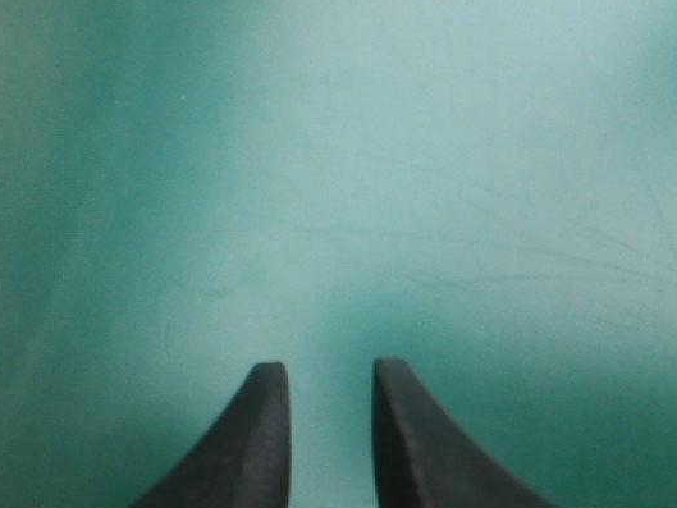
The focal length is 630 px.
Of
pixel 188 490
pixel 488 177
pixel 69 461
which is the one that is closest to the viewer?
pixel 188 490

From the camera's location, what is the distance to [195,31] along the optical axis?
210mm

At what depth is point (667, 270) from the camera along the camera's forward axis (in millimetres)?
245

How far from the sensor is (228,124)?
20.4cm

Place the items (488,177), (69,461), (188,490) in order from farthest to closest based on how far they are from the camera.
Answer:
(488,177) > (69,461) > (188,490)

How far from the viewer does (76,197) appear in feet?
0.603

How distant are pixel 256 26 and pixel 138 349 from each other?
11.6 cm

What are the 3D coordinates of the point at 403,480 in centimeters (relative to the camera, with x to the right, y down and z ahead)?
(0.9, 3.0, 8.6)

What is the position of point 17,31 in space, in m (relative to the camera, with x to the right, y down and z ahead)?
(-0.098, -0.068, 0.193)

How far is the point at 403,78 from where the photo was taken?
230 millimetres

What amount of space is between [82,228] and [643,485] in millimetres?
195

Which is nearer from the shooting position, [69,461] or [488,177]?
[69,461]

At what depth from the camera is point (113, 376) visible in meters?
0.174

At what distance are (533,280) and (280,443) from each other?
5.72 inches

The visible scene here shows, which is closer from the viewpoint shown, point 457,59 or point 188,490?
point 188,490

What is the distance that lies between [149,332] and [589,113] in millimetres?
185

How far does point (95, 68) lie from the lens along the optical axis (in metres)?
0.196

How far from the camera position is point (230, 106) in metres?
0.206

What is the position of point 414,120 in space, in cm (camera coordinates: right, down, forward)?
(2.7, -4.8, 22.6)

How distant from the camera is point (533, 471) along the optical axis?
0.204 metres

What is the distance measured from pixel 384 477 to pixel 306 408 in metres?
0.084

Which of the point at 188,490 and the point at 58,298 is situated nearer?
the point at 188,490

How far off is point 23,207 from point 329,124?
9.9cm
